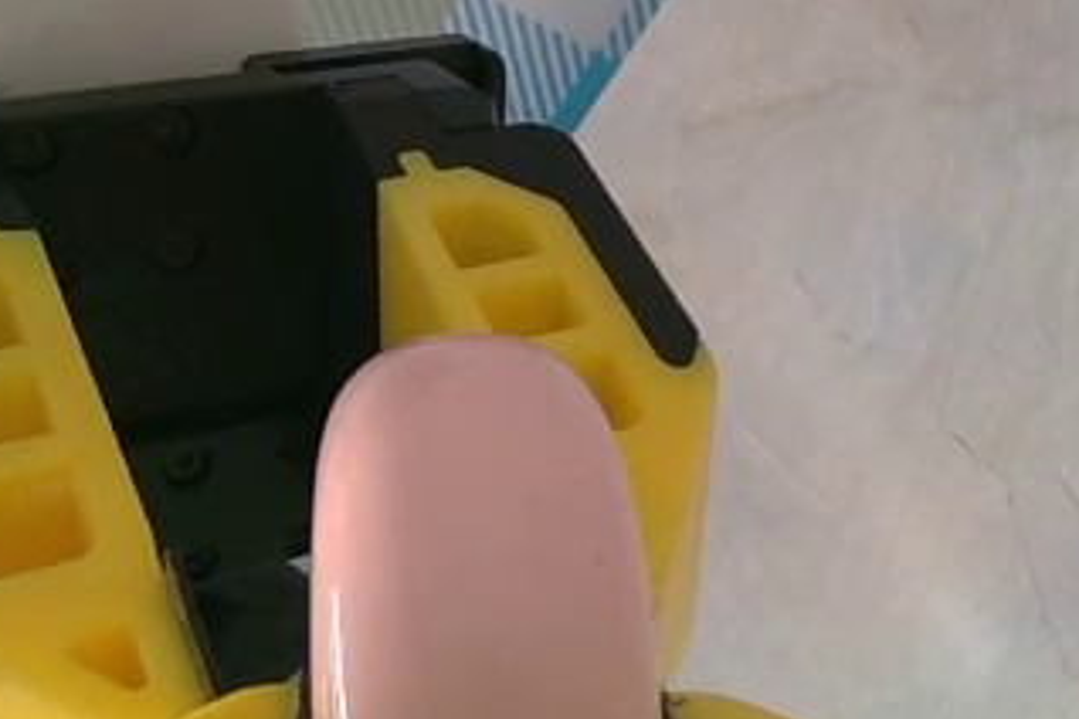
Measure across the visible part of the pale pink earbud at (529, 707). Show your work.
True span ≈ 1.9 cm
Edges: (313, 707), (656, 707)
Span in pixels = 656 - 313 = 343 px
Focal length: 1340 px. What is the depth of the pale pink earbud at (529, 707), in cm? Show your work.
Distance from the camera = focal length × true span / span in pixels = 1340 × 1.9 / 343 = 7.4 cm
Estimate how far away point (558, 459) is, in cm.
7.9
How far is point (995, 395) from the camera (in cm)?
39.8
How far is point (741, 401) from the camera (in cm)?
50.6
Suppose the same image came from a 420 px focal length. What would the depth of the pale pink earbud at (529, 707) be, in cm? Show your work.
Distance from the camera = focal length × true span / span in pixels = 420 × 1.9 / 343 = 2.3 cm
